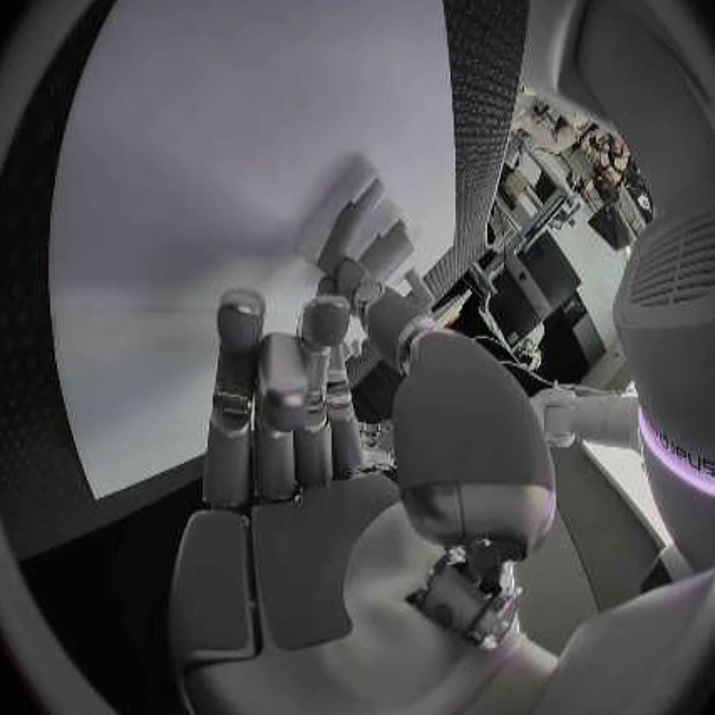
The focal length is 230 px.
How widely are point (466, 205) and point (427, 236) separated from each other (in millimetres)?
81

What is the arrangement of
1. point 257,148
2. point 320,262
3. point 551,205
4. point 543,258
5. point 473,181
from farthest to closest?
point 543,258, point 551,205, point 473,181, point 320,262, point 257,148

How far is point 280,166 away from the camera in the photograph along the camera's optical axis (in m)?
0.076

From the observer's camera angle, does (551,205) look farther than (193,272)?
Yes

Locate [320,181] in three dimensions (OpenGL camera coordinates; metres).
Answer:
(-0.018, 0.068, -0.095)

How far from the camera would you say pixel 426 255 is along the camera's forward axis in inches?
10.74

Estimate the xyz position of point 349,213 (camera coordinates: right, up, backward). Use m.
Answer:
(-0.005, 0.061, -0.109)

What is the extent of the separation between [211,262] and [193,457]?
251mm

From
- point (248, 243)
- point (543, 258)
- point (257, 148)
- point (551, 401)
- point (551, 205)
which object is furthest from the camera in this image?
point (543, 258)

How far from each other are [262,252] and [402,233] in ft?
0.282

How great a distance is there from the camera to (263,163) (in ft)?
0.231

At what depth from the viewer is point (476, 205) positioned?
265 millimetres

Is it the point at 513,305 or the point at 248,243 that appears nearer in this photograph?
the point at 248,243

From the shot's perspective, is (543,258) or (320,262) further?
(543,258)

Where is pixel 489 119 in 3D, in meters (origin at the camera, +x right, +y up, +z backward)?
(0.112, 0.163, -0.128)

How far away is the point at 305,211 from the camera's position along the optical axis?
0.341ft

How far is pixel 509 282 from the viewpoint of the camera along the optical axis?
1.059m

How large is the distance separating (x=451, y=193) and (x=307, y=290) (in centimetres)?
15.8

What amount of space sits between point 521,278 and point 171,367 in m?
1.353

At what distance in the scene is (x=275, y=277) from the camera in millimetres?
126

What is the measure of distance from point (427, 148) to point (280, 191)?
10.1 centimetres

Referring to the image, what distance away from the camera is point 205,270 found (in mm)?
88

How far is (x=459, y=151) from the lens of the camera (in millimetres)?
145
